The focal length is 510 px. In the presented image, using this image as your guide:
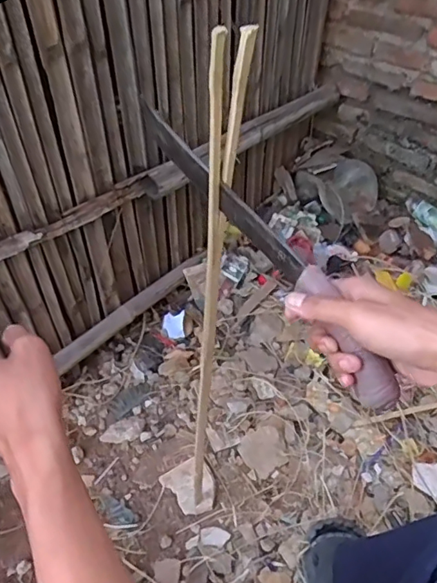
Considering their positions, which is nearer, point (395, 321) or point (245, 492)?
point (395, 321)

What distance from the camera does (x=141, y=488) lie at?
102.8 centimetres

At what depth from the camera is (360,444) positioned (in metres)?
1.071

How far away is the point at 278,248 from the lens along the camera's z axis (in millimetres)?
472

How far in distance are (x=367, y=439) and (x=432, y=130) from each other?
3.175ft

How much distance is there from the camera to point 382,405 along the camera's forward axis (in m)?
0.412

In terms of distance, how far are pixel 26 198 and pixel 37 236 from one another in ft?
0.237

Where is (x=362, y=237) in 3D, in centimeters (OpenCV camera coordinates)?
(42.9, -16.1, 153.1)

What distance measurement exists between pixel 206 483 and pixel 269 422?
0.188m

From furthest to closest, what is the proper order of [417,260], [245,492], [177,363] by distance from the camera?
[417,260]
[177,363]
[245,492]

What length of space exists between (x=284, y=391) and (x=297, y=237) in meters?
0.551

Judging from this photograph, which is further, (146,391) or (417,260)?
(417,260)

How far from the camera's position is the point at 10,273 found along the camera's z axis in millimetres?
1002

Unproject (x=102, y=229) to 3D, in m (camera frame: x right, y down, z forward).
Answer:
(-0.253, -0.134, 1.129)

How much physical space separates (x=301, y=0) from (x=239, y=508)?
125.0cm

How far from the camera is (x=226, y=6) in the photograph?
1.168 meters

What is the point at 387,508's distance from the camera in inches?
38.36

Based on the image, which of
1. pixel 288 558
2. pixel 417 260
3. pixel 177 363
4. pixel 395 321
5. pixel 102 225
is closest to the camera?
pixel 395 321

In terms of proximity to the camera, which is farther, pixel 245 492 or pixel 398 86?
pixel 398 86

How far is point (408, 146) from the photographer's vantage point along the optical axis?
1.618 m

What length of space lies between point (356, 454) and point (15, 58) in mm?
963

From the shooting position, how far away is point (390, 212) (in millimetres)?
1615

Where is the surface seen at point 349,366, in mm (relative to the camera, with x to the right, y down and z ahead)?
(105, 61, 408)
